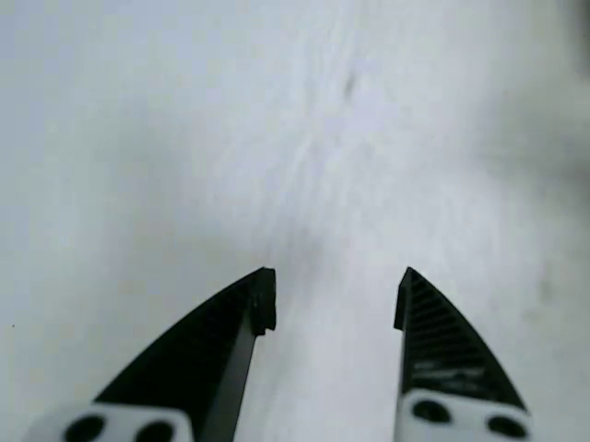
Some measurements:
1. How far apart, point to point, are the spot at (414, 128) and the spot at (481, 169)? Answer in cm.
3.5 cm.
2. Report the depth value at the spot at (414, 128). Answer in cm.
19.1 cm.
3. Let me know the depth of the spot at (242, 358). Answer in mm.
105 mm.
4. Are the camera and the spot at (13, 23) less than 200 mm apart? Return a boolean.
False
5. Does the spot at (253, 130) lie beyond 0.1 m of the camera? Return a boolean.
True
